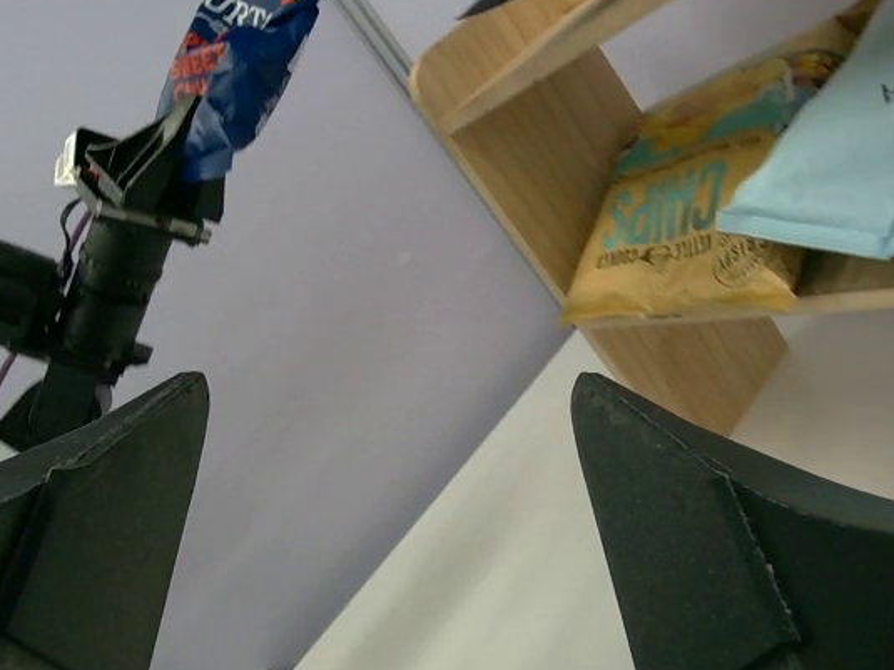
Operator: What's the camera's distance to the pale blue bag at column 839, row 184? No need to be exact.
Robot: I'd say 13 inches.
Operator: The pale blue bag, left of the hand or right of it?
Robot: The pale blue bag? right.
